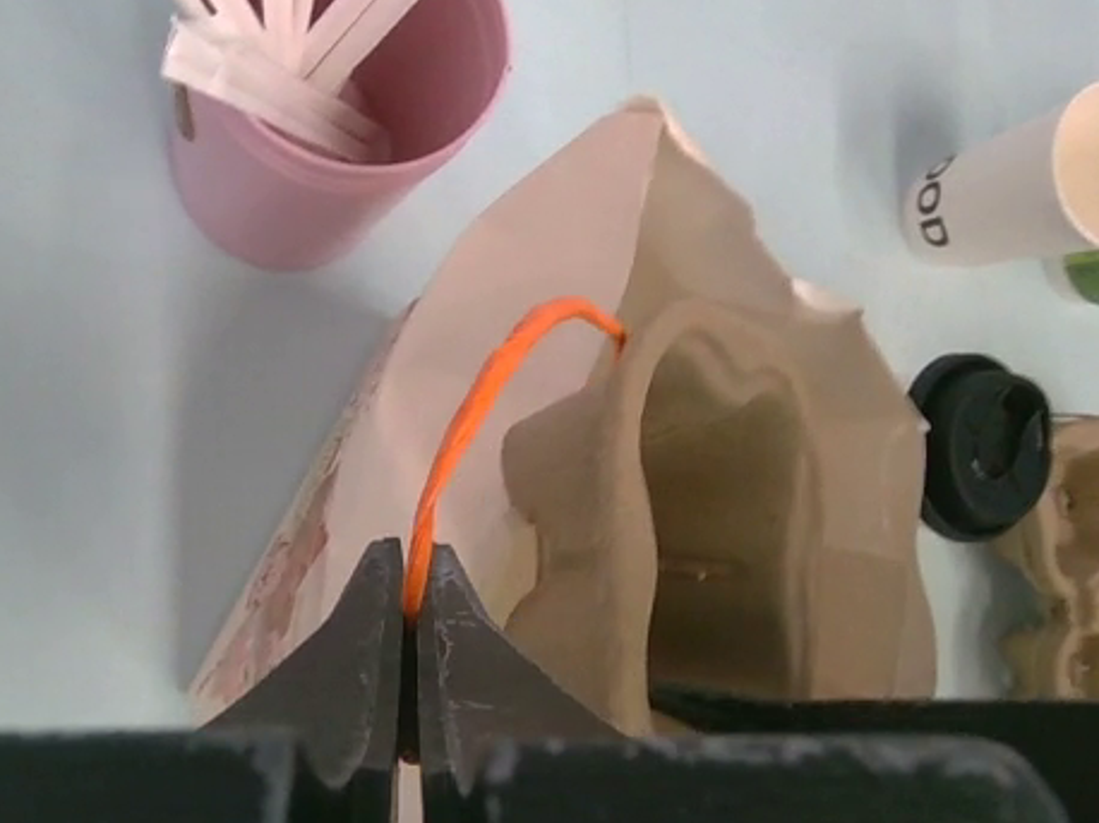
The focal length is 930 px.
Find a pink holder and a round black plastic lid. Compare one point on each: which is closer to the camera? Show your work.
Pink holder: at (286, 207), depth ~ 35.1 cm
Round black plastic lid: at (989, 418), depth ~ 42.2 cm
Compare the depths: 35.1 < 42.2
Answer: pink holder
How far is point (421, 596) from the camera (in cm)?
12.2
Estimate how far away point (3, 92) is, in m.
0.407
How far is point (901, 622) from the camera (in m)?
0.219
